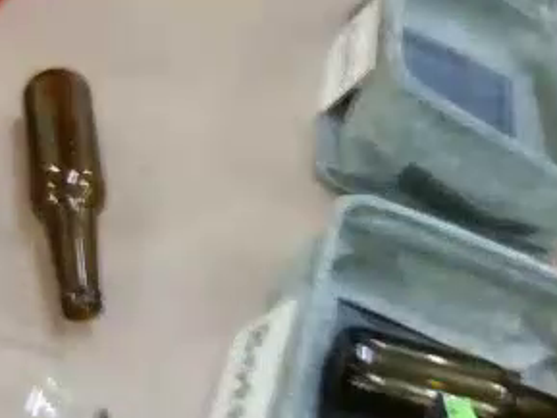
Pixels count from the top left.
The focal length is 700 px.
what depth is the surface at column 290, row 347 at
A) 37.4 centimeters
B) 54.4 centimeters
A) 37.4 centimeters
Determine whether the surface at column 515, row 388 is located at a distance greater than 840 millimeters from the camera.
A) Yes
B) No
B) No
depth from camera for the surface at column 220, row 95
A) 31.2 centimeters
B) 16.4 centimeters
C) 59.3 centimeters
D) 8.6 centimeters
C) 59.3 centimeters
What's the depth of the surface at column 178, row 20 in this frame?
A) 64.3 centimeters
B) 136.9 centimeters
A) 64.3 centimeters
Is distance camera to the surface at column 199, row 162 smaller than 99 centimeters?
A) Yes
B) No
A) Yes
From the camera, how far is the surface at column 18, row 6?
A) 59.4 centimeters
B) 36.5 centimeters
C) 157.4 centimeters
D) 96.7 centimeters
A) 59.4 centimeters
